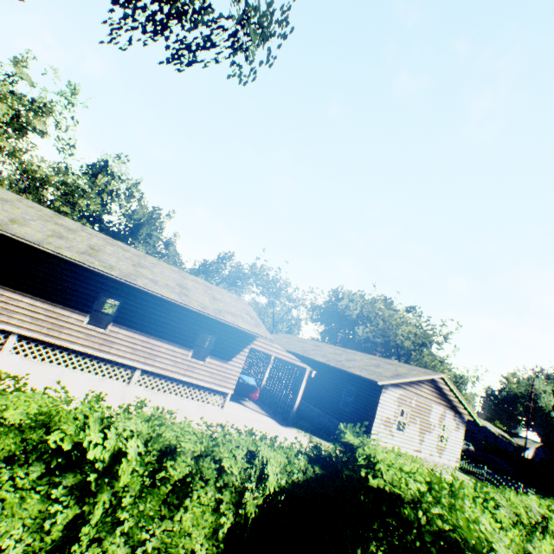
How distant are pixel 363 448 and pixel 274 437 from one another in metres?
1.93

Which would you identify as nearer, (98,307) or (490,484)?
(98,307)

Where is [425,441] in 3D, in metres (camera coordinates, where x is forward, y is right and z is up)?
(19.39, 10.39, -11.54)

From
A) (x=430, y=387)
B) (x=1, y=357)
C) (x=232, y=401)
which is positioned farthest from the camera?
(x=430, y=387)

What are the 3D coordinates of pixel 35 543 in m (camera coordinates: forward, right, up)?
(3.40, -2.97, -3.27)

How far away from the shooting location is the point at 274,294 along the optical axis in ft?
193

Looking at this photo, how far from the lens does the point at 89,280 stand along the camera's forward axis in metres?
12.6

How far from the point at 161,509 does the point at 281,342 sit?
26.1 m

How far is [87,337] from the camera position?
12.5 m

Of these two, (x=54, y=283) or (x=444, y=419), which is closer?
(x=54, y=283)

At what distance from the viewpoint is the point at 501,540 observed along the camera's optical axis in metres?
3.80

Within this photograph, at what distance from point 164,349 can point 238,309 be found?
16.9 feet

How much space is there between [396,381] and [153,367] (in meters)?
14.4

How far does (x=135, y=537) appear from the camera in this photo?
396 centimetres

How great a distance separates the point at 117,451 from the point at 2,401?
1.56 meters

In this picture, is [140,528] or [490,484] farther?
[490,484]

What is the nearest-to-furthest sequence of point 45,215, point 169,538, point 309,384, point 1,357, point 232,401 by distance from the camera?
point 169,538 < point 1,357 < point 45,215 < point 232,401 < point 309,384

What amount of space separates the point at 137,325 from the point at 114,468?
1050cm

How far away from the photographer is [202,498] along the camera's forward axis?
4.41m

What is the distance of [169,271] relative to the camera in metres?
17.4

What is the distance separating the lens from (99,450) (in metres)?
3.62

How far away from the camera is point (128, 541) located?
405cm

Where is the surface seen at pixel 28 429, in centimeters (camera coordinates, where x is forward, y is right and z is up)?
(361, -323, -199)
